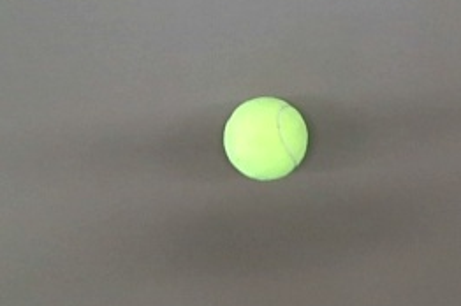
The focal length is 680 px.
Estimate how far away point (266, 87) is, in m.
0.57
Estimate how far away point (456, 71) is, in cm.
56.9
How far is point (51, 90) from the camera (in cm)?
56.9
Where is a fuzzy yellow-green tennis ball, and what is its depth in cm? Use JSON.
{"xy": [264, 132], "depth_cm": 54.2}
